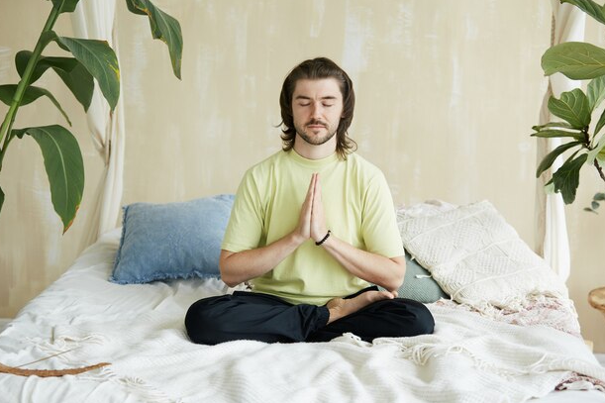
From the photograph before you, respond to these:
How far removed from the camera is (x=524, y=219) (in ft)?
12.0

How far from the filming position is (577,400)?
68.4 inches

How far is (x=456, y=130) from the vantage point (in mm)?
3627

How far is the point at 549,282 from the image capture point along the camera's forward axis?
8.83 feet

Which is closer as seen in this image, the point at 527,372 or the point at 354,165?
the point at 527,372

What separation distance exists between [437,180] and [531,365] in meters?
1.86

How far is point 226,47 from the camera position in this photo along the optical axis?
3650mm

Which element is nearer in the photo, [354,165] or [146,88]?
[354,165]

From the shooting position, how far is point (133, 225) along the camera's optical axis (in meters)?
3.01

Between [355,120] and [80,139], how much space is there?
1328 mm

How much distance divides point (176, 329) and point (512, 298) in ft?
3.71

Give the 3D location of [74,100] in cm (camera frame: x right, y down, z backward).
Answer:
(-109, -49, -373)

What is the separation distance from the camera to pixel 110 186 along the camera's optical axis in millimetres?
3184

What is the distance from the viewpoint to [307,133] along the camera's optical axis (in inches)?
91.8

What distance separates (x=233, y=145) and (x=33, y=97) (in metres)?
1.67

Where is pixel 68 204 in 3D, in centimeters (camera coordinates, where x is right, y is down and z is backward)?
(-54, 1, -179)

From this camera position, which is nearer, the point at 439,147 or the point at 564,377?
the point at 564,377

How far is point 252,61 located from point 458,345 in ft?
6.84

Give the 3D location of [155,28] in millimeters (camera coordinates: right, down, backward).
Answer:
(-370, -438, -1964)

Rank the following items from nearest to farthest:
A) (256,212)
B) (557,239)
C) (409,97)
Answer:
(256,212) < (557,239) < (409,97)

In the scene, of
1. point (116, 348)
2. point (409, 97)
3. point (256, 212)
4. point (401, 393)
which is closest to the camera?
point (401, 393)

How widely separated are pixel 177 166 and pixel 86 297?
4.09ft

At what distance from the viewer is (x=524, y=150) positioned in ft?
11.9
